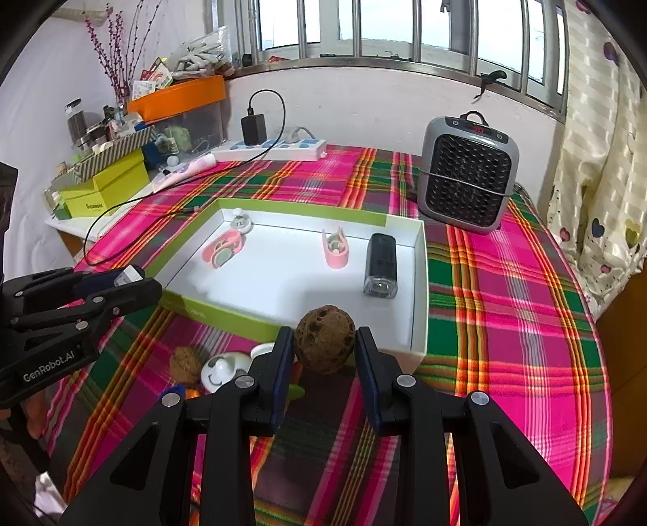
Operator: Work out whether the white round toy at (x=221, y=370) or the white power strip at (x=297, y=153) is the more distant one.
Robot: white power strip
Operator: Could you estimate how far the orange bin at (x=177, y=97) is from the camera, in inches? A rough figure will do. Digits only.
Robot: 16
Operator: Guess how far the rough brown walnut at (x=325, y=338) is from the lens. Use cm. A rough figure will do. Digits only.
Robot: 10
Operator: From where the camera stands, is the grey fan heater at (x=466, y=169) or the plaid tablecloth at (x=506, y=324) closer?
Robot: plaid tablecloth
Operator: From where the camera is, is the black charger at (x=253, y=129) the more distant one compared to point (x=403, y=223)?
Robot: Yep.
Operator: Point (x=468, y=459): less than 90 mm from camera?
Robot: Yep.
